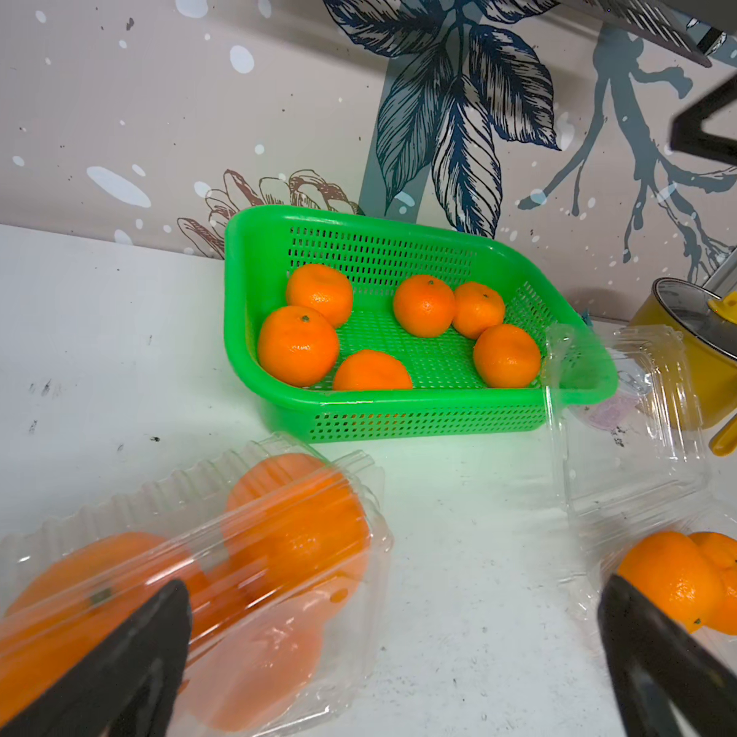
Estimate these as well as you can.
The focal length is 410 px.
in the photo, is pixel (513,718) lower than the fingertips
Yes.
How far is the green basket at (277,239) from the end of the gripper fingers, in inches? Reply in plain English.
The straight-line distance between the gripper tips and the green basket is 16.5 in.
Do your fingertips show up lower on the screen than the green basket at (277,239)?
Yes.
